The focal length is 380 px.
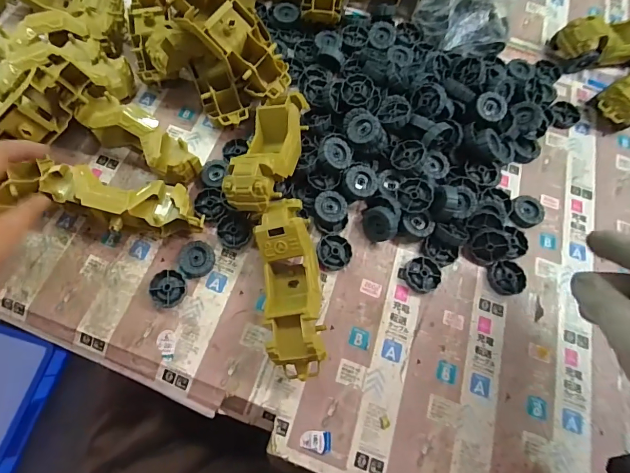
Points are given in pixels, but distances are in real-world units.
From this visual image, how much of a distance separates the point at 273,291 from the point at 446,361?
7.67 inches

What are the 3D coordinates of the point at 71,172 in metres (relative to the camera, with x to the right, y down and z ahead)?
(-0.263, -0.069, 0.374)

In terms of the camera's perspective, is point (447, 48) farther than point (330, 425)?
Yes

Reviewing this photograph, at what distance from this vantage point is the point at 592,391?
44.6 cm

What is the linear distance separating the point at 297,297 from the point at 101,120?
0.970 feet

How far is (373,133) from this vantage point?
17.46 inches

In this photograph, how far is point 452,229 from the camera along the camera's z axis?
1.493ft

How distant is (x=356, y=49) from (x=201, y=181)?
0.941 feet

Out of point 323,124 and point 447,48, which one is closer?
point 323,124

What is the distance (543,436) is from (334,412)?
8.15 inches

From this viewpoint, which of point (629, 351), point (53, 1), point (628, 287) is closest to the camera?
point (629, 351)

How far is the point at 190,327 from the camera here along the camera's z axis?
392mm

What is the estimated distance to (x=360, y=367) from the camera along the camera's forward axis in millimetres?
414

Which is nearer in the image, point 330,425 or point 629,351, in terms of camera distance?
point 629,351

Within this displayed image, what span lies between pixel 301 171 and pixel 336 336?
0.186 m

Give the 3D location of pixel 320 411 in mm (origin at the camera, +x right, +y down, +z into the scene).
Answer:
(2, 170, 394)

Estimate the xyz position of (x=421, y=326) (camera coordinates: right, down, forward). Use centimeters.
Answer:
(11.1, 9.4, 43.7)

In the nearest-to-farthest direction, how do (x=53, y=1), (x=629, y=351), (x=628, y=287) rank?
(x=629, y=351)
(x=628, y=287)
(x=53, y=1)

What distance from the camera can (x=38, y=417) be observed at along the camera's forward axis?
0.924m

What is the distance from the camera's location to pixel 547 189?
520 millimetres

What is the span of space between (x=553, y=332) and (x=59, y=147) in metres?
0.607

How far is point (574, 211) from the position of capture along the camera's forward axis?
51.1cm

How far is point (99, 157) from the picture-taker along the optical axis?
438mm
